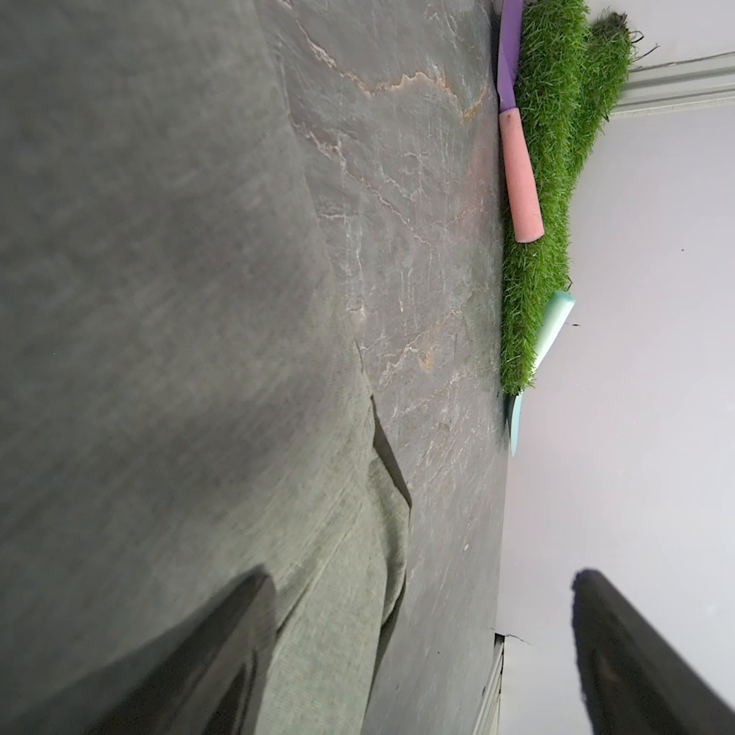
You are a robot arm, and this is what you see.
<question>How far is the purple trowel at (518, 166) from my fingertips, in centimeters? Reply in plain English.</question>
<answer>Measured at the fingertips, my distance to the purple trowel at (518, 166) is 34.7 centimeters.</answer>
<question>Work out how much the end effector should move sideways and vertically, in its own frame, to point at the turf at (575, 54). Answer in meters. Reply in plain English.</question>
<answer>Aligning the claw with the turf at (575, 54) in the gripper's frame takes 0.139 meters to the right and 0.149 meters up.</answer>
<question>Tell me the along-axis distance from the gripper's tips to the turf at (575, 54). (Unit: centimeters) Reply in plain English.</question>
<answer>For the fingertips to be even with the turf at (575, 54), the arm must advance 35.9 centimeters.</answer>
